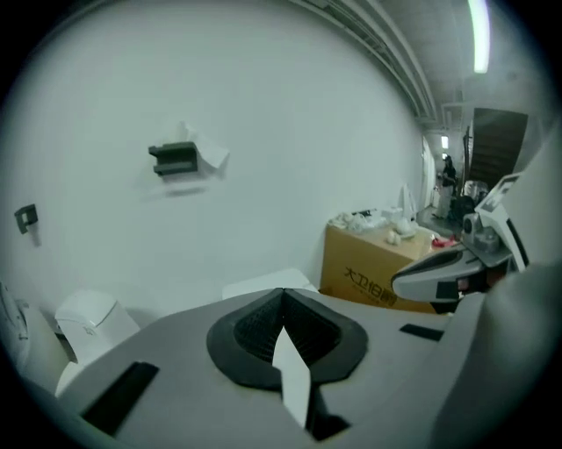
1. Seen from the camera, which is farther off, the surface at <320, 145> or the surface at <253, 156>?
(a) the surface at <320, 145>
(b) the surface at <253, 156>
(a) the surface at <320, 145>
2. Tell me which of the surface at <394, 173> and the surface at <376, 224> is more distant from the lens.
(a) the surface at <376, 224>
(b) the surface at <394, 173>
(b) the surface at <394, 173>
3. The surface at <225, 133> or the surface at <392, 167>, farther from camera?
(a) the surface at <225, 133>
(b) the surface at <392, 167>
(b) the surface at <392, 167>
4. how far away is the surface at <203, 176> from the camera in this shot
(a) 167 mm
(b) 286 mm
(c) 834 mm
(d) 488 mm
(d) 488 mm
